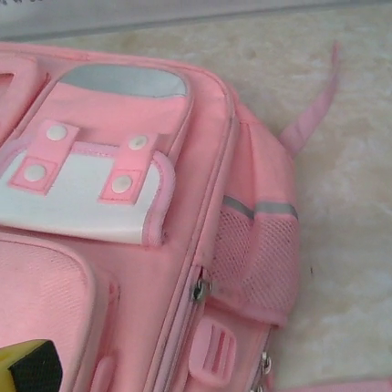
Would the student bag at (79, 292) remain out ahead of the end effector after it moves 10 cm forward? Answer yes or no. No
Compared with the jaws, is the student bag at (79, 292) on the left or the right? Pretty sure it's left.
